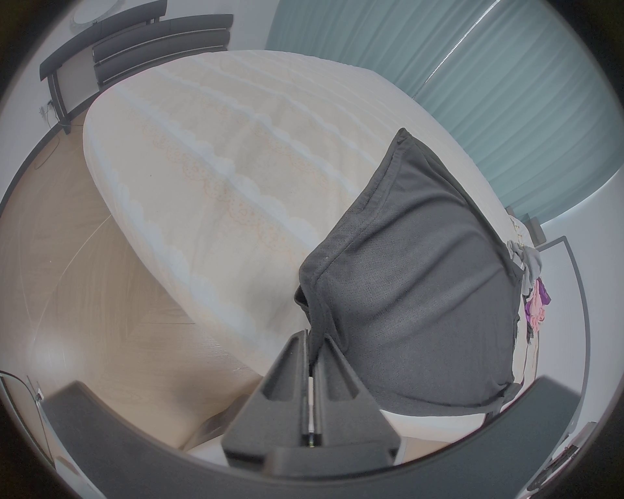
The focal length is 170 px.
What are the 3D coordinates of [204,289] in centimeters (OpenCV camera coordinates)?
(-6.8, 2.5, 9.5)

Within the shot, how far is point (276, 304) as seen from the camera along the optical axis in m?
0.104

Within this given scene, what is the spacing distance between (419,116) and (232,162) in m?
0.808

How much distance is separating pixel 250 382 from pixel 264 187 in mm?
566

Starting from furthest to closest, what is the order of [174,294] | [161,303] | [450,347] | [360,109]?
1. [161,303]
2. [360,109]
3. [450,347]
4. [174,294]

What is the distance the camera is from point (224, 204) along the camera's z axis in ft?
0.368

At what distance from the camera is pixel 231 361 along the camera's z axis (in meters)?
0.416

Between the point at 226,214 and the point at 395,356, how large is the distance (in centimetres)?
16.6

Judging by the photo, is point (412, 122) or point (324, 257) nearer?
point (324, 257)

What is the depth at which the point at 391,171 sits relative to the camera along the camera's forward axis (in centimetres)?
19.4

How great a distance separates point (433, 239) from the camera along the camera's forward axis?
167 mm

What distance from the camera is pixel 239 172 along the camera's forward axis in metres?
0.124

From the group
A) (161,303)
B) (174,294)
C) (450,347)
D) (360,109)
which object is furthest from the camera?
(161,303)

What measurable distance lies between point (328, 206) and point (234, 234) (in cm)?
8.1

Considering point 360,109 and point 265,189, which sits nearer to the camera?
point 265,189

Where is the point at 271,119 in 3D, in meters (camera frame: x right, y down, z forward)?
(-0.047, -0.149, 0.161)

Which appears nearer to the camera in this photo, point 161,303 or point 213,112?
point 213,112

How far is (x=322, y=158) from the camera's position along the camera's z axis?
16.5cm

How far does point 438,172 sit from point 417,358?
0.998ft

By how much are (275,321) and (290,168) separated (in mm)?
128

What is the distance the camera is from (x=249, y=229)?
0.113m

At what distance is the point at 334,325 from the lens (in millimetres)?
106

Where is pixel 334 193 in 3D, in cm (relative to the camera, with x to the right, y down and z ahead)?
(2.1, -5.2, 15.3)
